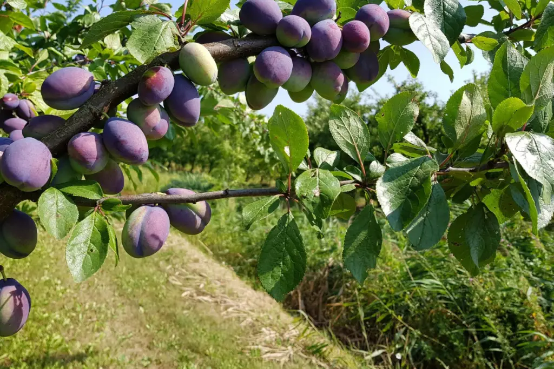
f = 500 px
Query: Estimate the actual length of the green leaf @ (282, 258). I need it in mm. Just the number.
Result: 70
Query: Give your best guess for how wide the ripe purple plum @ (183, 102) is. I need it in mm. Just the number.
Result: 30
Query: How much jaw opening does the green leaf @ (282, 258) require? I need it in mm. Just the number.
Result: 37
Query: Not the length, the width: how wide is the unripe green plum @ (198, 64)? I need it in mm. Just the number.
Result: 25
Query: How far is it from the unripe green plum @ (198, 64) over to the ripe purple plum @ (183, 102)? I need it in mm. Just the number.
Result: 41
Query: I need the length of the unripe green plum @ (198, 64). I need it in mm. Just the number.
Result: 36
